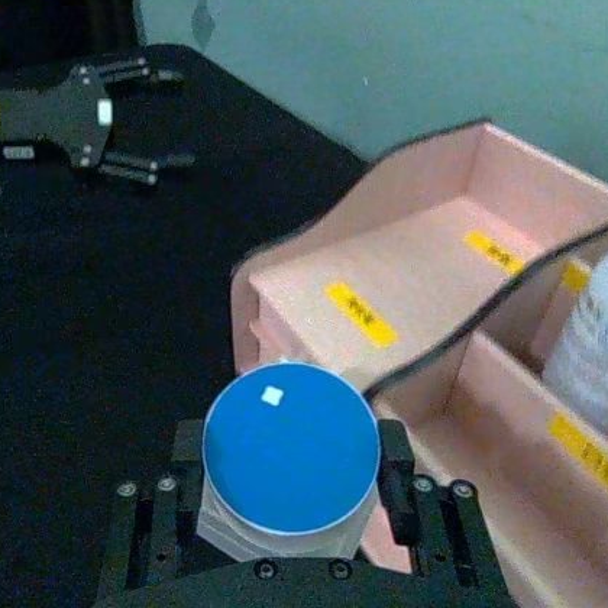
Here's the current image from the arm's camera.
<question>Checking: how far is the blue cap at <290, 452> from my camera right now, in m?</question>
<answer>roughly 0.15 m</answer>
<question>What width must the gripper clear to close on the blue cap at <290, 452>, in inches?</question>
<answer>roughly 2 in</answer>
